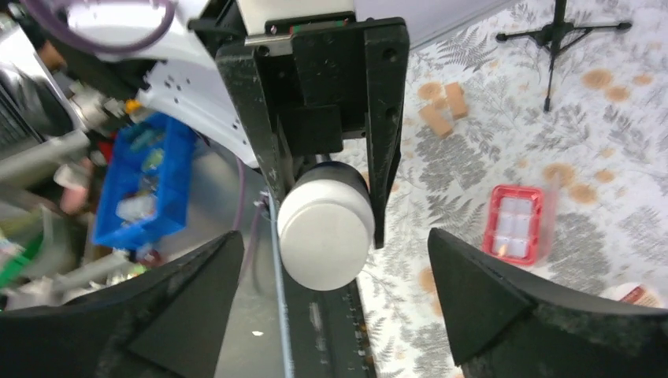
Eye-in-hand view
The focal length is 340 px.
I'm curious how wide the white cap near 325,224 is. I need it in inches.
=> Roughly 1.7 in.
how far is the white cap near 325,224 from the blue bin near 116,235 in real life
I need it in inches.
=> About 29.8 in apart.
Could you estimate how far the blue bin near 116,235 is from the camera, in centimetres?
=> Maybe 73.7 cm.
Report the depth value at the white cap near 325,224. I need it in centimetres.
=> Somewhere near 15.5 cm.
